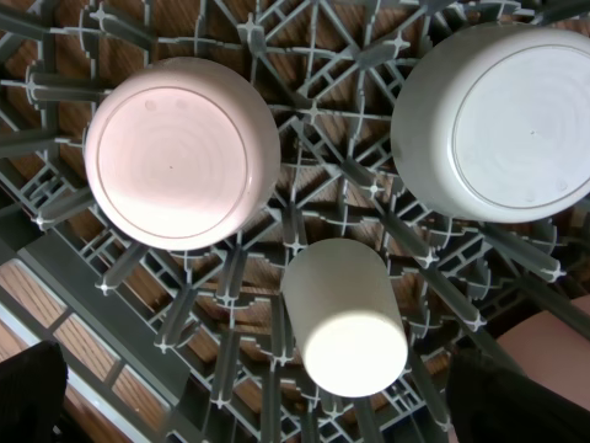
Checking the point at (311, 63) against the point at (360, 303), the one with less depth is the point at (360, 303).
The point at (311, 63) and the point at (11, 361) are 24.4 centimetres apart.
The range from the camera to the point at (287, 99) is 27.7 centimetres.
Taking the point at (11, 361) as the reference, the point at (196, 278) is farther away by 23.8 centimetres.
Measured point to point, the point at (287, 99) and the point at (173, 421) are 24.5 centimetres apart.
Along the camera's viewing axis, the point at (173, 421) is 28.2 centimetres out.
